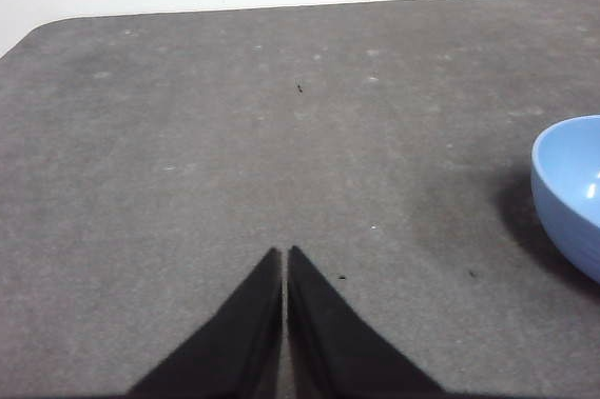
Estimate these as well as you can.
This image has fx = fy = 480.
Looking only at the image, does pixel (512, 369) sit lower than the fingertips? Yes.
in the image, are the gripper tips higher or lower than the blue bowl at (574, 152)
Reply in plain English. The gripper tips are lower in the image.
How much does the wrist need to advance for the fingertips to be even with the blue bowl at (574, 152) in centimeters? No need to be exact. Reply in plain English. The blue bowl at (574, 152) is 17 cm ahead.
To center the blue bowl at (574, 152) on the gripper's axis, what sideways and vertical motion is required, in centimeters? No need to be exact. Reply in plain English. Move 18 cm right and 4 cm down.
